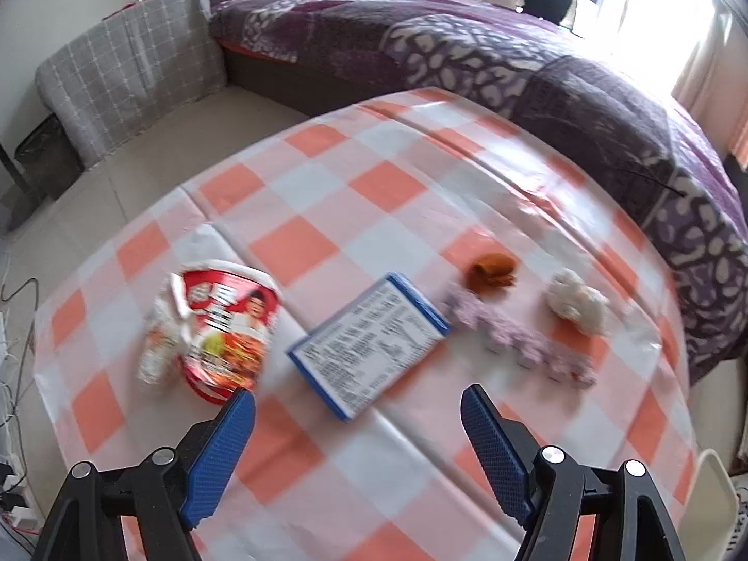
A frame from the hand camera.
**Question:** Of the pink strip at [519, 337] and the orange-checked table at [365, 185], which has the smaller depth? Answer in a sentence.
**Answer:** In the comparison between the pink strip at [519, 337] and the orange-checked table at [365, 185], the closer to the camera is the pink strip.

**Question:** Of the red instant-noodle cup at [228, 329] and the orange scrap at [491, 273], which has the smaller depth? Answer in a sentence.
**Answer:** In the comparison between the red instant-noodle cup at [228, 329] and the orange scrap at [491, 273], the closer to the camera is the red instant-noodle cup.

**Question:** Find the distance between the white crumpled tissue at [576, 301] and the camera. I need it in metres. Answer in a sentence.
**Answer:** The estimated depth of the white crumpled tissue at [576, 301] from the camera is 0.203 m.

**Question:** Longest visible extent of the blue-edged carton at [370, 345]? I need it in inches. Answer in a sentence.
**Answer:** End to end, the blue-edged carton at [370, 345] spans about 3.7 in.

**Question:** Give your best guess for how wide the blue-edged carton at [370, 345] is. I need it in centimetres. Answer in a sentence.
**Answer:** Side to side, the width of the blue-edged carton at [370, 345] is about 5.7 cm.

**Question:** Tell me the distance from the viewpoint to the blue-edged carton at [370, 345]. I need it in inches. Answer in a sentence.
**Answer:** From the lens, the blue-edged carton at [370, 345] is about 7.7 in away.

